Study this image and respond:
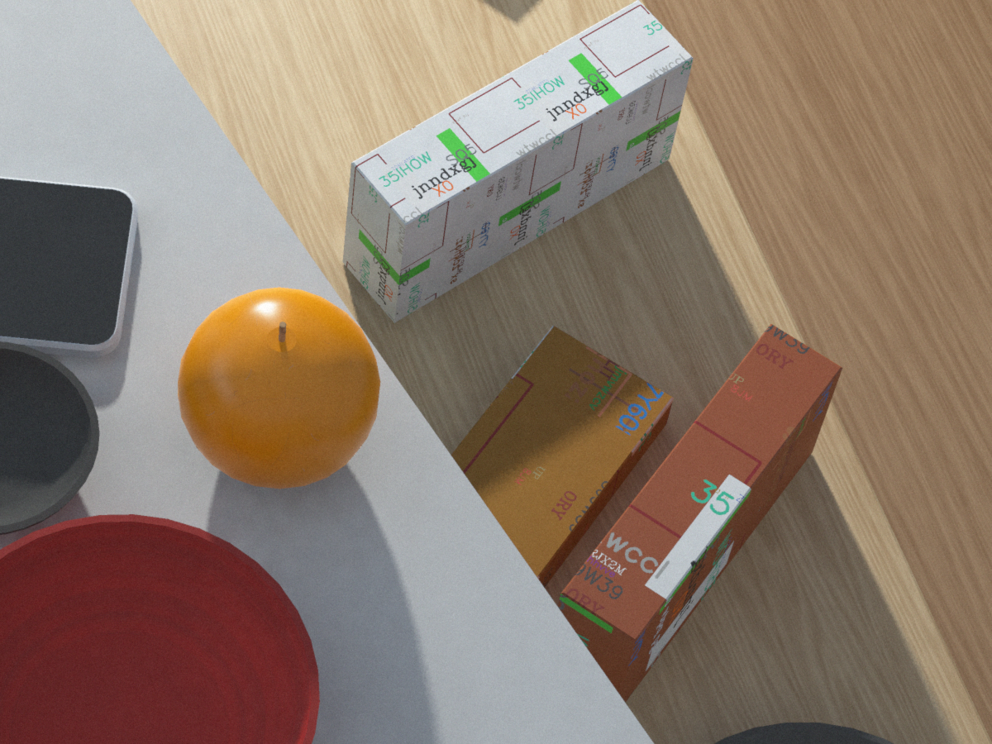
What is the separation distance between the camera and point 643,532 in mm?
1345

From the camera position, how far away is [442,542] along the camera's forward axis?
45.84 inches

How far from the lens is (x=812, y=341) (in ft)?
7.77

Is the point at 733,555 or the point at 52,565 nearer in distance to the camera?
the point at 52,565

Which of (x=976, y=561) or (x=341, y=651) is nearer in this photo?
(x=341, y=651)

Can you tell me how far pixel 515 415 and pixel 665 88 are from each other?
7.04 inches

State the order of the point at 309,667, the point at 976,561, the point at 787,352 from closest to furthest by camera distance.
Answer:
1. the point at 309,667
2. the point at 787,352
3. the point at 976,561

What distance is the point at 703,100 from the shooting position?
97.63 inches

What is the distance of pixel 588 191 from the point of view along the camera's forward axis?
4.963ft

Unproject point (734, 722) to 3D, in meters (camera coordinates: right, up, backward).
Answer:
(0.108, -0.158, -1.390)

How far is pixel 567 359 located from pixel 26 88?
317 mm

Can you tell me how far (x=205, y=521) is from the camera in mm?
1160

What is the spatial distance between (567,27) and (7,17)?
1.294ft

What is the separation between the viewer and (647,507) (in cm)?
135.2

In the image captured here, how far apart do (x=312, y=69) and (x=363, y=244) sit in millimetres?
134

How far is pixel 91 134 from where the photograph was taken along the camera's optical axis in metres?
1.25

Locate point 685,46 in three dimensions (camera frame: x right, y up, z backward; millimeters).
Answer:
(154, 265, -2506)
